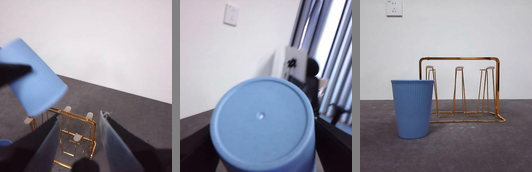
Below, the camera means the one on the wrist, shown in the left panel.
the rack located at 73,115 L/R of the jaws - left
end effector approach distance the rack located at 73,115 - 30.0 centimeters
